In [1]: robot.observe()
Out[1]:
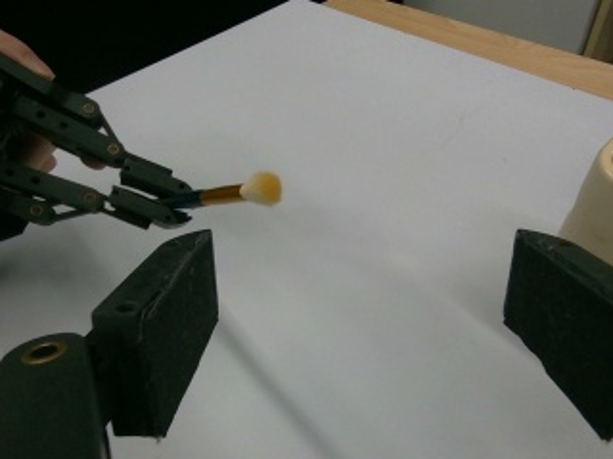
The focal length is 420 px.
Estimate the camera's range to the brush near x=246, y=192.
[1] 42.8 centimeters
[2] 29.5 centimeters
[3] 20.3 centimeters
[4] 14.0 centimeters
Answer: [4]
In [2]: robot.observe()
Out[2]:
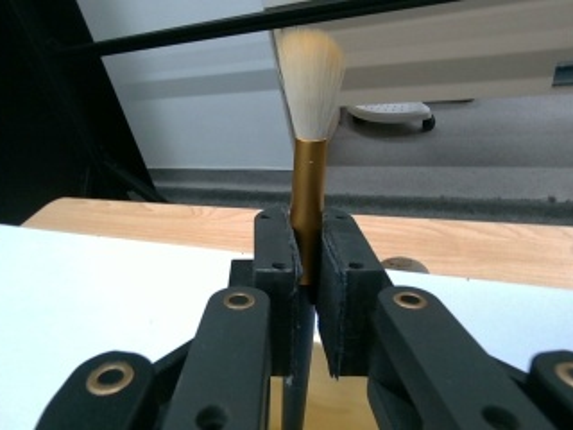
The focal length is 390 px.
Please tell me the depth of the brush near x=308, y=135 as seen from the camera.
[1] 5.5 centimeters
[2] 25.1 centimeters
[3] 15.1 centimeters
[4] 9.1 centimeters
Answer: [4]
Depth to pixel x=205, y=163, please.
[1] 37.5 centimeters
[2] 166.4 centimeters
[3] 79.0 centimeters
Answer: [2]
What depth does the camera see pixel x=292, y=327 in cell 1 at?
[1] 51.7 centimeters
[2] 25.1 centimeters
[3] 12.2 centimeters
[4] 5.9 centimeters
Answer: [2]
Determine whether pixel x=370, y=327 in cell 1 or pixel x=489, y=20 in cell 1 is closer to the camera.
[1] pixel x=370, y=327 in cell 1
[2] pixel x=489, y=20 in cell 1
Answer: [1]
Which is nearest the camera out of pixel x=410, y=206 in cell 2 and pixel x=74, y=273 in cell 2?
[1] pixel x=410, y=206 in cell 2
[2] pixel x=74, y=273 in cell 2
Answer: [2]
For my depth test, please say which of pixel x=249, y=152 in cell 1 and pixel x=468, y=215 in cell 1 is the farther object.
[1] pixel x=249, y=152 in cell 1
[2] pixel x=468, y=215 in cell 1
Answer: [1]
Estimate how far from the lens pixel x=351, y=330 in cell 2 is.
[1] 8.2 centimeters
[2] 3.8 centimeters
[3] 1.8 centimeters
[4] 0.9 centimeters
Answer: [1]
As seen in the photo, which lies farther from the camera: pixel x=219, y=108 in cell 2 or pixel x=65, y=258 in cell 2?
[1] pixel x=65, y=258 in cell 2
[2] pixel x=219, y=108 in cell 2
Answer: [2]
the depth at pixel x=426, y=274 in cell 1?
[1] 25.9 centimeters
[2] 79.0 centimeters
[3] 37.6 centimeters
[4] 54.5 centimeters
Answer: [1]
